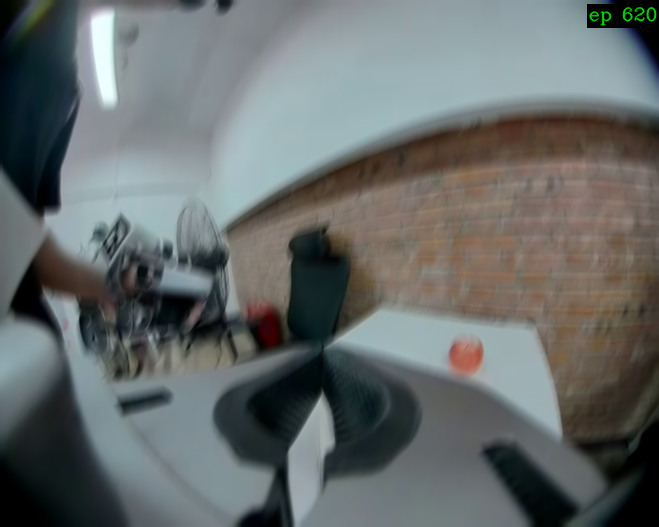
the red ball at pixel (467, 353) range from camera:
28.4 centimeters
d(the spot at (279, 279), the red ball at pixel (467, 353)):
133.2 centimeters
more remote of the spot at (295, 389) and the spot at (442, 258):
the spot at (442, 258)
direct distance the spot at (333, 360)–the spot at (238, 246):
228.2 centimeters
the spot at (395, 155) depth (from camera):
62.3 centimeters
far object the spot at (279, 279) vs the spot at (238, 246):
the spot at (238, 246)
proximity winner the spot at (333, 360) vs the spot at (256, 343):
the spot at (333, 360)
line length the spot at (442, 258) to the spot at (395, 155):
45.9 centimeters
